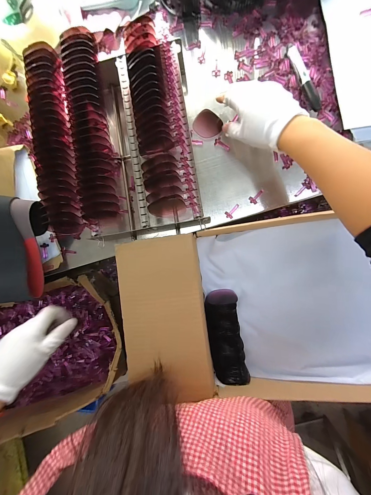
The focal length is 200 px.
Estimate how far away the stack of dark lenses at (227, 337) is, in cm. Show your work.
Edges: (218, 289), (234, 386)
True span ~ 18.0 cm
Span in the image = sqrt((234 - 218)**2 + (386 - 289)**2) = 98 px
Distance from the camera = focal length * true span / span in the image = 200 * 18.0 / 98 = 36.7 cm
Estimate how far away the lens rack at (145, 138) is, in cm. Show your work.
Edges: (85, 27), (119, 239)
True span ~ 37.1 cm
Span in the image = sqrt((119 - 85)**2 + (239 - 27)**2) = 215 px
Distance from the camera = focal length * true span / span in the image = 200 * 37.1 / 215 = 34.5 cm
